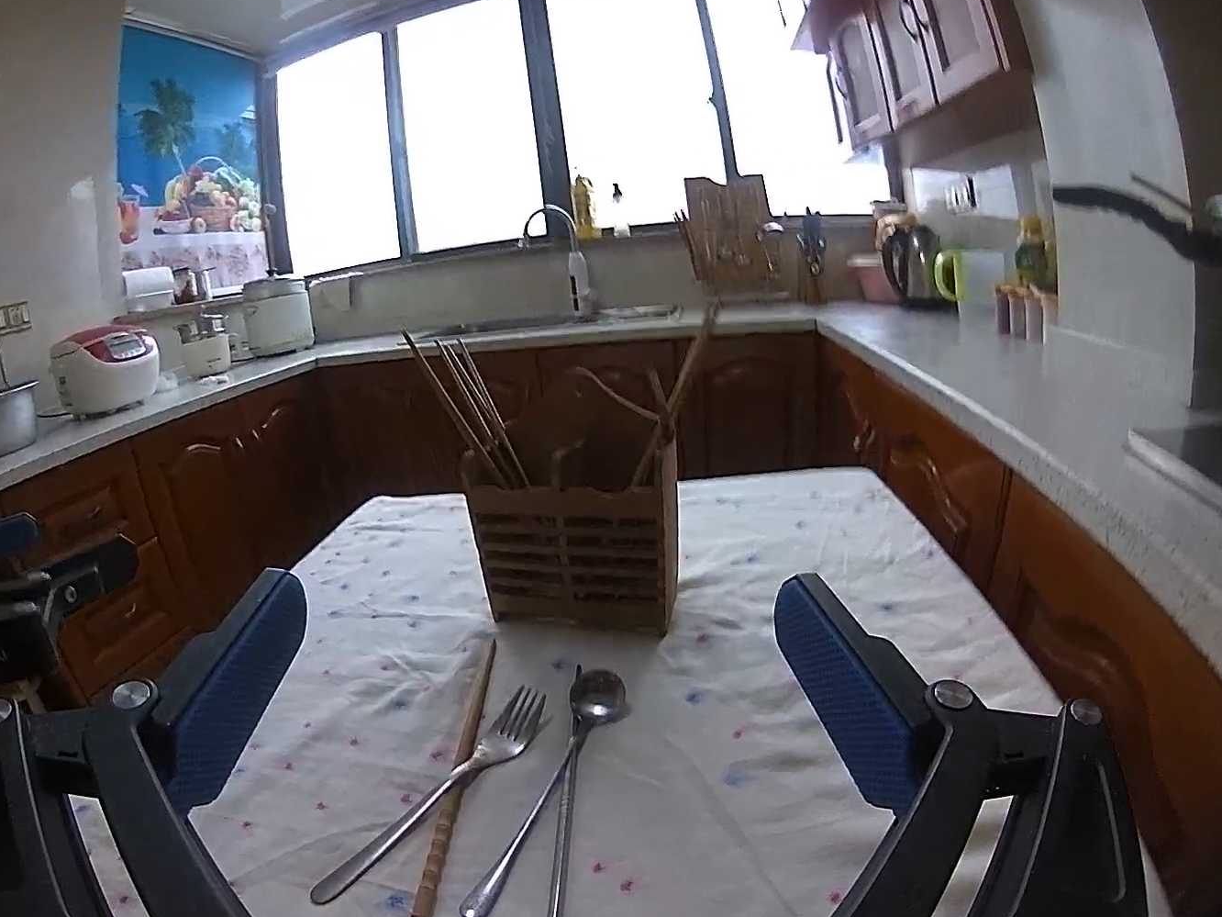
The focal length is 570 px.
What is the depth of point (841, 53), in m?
1.228
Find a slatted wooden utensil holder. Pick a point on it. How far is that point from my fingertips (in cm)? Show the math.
Where the fingertips would meet: pixel (540, 566), depth ~ 12.9 cm
Slatted wooden utensil holder: pixel (583, 557), depth ~ 39.4 cm
Forward = object depth - fingertip depth = 39.4 - 12.9 = 26.5 cm
Right of the fingertips ~ 3.2 cm
Down from the fingertips ~ 6.8 cm
Total distance = sqrt(forward**2 + right**2 + down**2) = sqrt(26.5**2 + 3.2**2 + 6.8**2) = 27.5 cm
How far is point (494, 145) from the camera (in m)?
2.066
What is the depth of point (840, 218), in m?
1.572
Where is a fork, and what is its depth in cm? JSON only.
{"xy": [516, 727], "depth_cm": 30.7}
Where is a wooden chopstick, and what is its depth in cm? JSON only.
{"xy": [450, 810], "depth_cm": 24.5}
